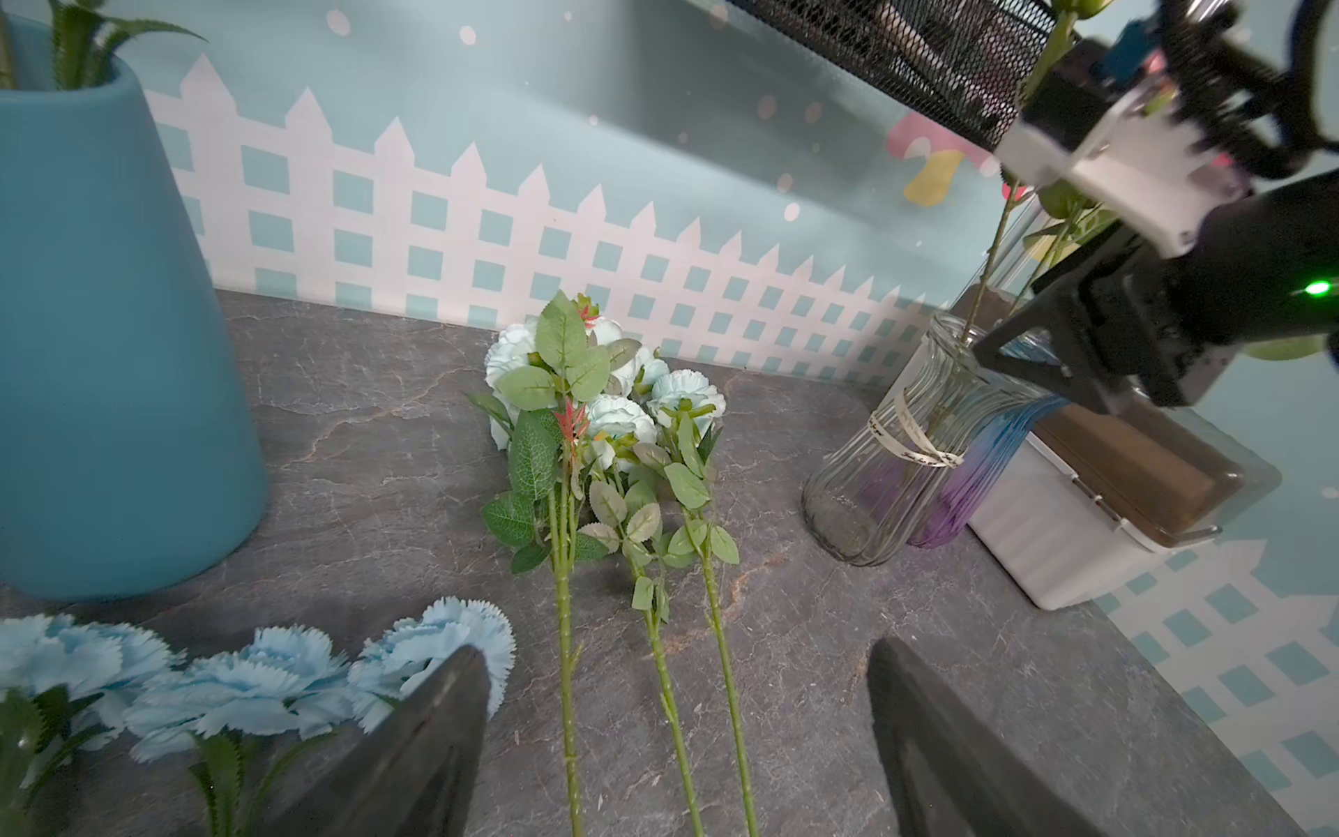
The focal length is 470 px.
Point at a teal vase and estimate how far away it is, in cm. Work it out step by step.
Pixel: (132, 466)
Edges: (133, 75), (133, 594)
Size in pixels = 594 − 75 = 519 px
True size ≈ 21.2 cm
Depth = focal length × true size ÷ size in pixels = 470 × 21.2 ÷ 519 = 19.2 cm
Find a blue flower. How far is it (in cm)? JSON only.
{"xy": [272, 687], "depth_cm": 18.4}
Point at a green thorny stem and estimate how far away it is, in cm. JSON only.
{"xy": [690, 515], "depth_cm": 35.8}
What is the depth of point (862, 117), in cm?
53.7
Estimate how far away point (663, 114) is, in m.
0.463
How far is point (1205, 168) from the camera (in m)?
0.201
